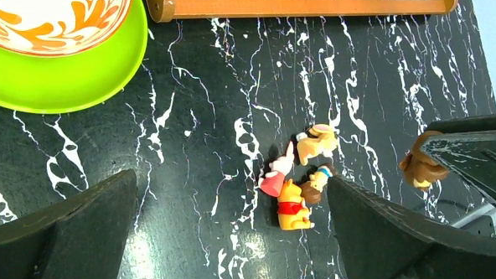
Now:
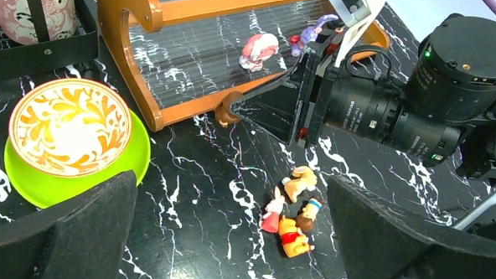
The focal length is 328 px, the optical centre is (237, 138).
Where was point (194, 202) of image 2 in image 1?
[187, 133]
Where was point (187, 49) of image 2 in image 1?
out of view
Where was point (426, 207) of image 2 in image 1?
[426, 203]
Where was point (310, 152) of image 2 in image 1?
[334, 110]
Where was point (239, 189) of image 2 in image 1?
[244, 132]
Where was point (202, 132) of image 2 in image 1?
[218, 44]
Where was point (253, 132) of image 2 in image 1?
[279, 64]
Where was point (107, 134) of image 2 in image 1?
[88, 3]
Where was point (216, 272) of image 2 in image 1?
[193, 228]
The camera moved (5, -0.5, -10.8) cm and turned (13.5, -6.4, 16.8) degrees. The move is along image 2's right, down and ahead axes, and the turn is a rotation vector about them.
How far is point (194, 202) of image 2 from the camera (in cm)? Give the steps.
Same point in image 1: (187, 133)
Lens distortion: small
With the camera's turn undone = (187, 133) rotated by (-13.5, 6.4, -16.8) degrees = (235, 220)
Parallax in x = 235 − 194 = 41 px
Pixels from centre = 235 − 237 = -2 px
Depth = (focal length × move right − pixels from centre × move ahead) / parallax = (328 × 5 − (-2) × (-10.8)) / 41 = (1640 − 21.6) / 41 = 1618.4 / 41 = 39.5 cm
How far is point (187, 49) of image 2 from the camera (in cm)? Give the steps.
Same point in image 1: out of view, so can't triangulate
Depth by eye ≈ 50.7 cm
